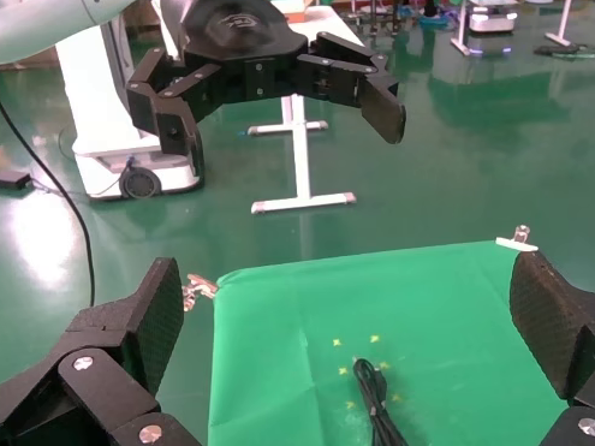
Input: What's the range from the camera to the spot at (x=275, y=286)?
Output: Approximately 93.1 cm.
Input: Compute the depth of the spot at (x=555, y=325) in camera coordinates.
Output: Approximately 12.1 cm.
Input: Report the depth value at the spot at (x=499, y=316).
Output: Approximately 83.3 cm.
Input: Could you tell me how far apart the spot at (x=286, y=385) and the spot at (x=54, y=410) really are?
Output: Approximately 67.3 cm.
